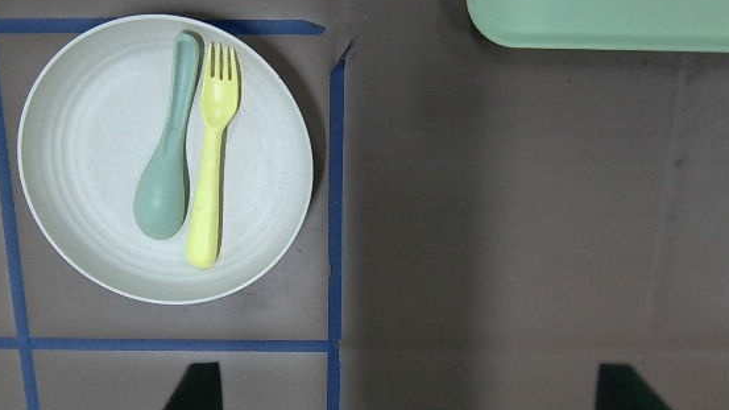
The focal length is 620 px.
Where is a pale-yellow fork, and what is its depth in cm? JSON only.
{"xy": [211, 174], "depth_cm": 43.9}
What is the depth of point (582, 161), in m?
0.448
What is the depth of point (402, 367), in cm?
49.0
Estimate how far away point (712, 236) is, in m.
0.463
